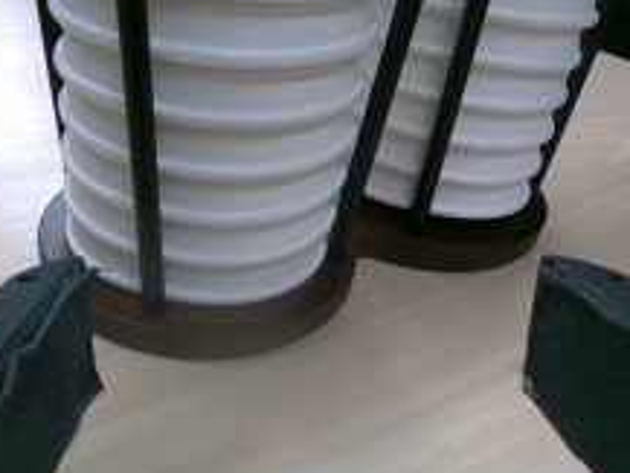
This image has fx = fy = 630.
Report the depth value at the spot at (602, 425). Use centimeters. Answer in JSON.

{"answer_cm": 8.7}

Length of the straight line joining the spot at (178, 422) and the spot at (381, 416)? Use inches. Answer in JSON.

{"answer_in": 2.2}

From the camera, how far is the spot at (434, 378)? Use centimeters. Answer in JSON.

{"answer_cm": 19.1}

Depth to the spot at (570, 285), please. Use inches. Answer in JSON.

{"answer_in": 3.7}

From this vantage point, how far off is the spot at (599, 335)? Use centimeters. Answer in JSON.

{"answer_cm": 8.8}

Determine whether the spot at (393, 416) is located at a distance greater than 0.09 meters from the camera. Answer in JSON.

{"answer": true}

